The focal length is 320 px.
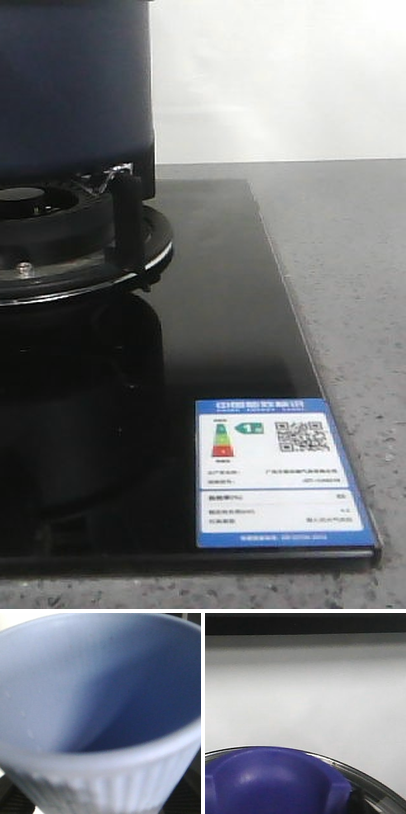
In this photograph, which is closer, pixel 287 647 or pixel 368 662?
pixel 287 647

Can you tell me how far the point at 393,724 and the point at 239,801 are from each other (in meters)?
0.407

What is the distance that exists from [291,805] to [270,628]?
21.8 cm

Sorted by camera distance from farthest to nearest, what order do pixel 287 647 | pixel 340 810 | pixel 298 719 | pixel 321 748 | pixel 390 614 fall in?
pixel 321 748 > pixel 298 719 > pixel 287 647 > pixel 390 614 > pixel 340 810

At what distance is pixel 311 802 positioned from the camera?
4.77 inches

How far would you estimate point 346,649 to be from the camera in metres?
0.422

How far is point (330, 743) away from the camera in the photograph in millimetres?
465

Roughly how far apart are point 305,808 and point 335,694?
32.7 centimetres

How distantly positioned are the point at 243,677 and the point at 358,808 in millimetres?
294

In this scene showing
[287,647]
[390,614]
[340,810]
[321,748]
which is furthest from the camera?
[321,748]

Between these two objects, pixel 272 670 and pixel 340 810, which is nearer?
pixel 340 810

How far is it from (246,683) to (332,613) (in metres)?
0.128

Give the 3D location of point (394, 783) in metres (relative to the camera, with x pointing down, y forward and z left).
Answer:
(0.114, 0.544, -0.142)

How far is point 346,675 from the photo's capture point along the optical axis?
43.6 cm

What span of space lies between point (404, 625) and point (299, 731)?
0.178 metres

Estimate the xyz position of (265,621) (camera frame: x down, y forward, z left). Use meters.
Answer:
(-0.084, 0.297, 0.037)

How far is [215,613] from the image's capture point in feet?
0.902

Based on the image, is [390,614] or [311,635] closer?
[390,614]

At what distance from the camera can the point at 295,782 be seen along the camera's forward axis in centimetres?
12.7

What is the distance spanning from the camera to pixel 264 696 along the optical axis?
399mm

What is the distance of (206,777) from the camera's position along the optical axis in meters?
0.112

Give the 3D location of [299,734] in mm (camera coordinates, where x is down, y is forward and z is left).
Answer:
(29, 440, 8)

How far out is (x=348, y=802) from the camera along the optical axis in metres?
0.114
